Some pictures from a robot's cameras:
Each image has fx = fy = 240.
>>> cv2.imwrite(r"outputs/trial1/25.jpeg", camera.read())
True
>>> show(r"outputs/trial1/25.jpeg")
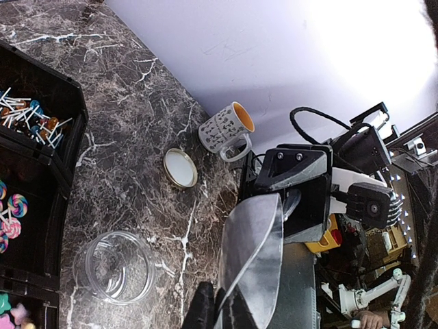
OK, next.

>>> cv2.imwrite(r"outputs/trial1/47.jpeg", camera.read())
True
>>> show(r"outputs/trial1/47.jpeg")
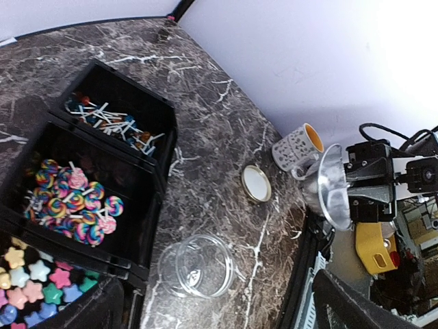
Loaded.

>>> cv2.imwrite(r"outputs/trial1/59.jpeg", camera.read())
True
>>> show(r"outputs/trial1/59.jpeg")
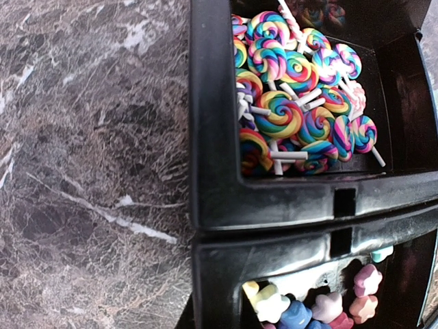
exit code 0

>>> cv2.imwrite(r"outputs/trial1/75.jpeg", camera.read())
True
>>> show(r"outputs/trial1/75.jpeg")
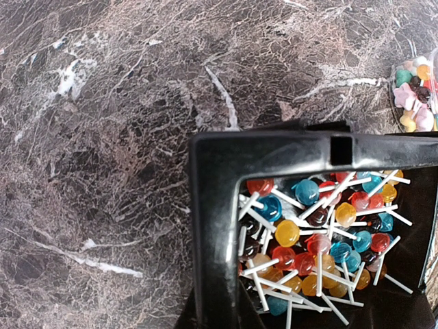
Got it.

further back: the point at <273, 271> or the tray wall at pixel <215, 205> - the point at <273, 271>
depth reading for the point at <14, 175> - 12.9 cm
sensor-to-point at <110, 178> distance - 13.9 cm
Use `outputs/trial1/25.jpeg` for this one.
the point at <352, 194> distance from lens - 20.0 cm
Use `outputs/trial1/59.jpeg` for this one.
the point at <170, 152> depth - 14.6 cm
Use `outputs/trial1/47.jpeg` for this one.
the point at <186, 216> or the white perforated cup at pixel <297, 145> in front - the point at <186, 216>
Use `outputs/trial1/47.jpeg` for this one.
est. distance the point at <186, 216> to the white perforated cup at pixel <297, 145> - 34.8 cm
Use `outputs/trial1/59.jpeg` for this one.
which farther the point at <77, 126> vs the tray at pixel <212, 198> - the point at <77, 126>
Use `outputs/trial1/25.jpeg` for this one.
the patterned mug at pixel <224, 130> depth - 55.0 cm
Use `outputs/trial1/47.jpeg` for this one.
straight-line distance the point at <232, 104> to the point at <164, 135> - 30.8 cm
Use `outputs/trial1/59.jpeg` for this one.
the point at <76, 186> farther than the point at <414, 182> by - 8.0 cm
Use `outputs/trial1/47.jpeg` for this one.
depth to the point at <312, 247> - 54.4 cm
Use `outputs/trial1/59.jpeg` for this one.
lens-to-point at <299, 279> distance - 12.6 cm
